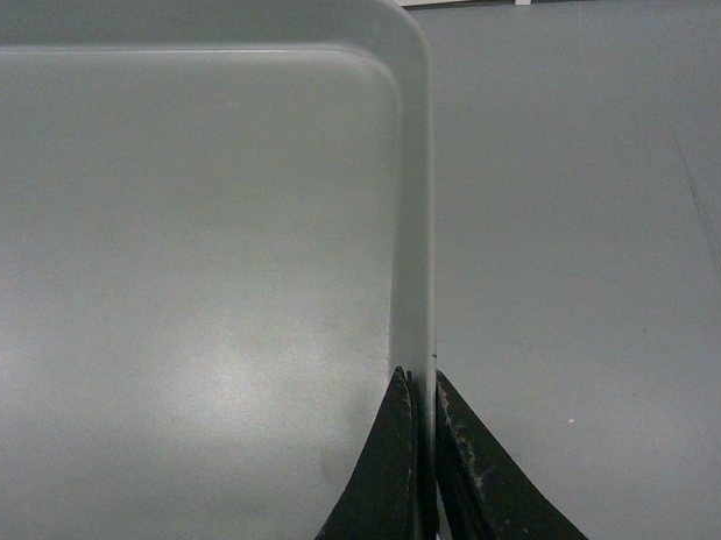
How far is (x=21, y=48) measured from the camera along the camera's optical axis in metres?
0.16

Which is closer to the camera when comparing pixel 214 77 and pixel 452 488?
pixel 452 488

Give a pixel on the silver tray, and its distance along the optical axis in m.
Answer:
[189, 224], 0.127 m

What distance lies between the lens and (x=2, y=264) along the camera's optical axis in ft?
0.41

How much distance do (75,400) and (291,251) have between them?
0.203ft

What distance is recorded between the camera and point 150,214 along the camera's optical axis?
0.422 feet

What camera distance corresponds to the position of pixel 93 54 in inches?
6.19

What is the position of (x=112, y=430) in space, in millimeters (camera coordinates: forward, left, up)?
(106, 57, -37)

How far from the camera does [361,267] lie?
119mm

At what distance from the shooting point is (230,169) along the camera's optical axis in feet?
0.44

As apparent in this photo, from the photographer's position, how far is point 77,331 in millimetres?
116

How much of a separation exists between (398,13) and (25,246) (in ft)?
0.40

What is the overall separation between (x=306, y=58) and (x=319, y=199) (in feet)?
0.17

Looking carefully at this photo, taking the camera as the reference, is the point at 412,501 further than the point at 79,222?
No

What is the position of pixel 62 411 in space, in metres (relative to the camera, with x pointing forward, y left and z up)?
(0.108, 0.069, -0.033)

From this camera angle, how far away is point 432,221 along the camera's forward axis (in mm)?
123

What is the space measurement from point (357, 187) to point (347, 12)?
57mm

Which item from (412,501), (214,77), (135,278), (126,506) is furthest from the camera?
(214,77)
